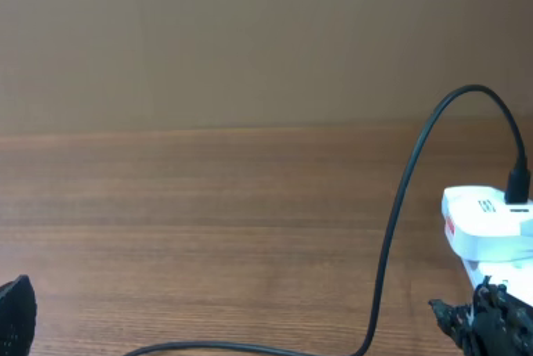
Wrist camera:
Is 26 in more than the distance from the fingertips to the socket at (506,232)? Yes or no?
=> yes
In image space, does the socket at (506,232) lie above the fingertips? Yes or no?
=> yes
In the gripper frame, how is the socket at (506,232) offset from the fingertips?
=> right: 6.9 in, then down: 4.5 in, then forward: 7.3 in
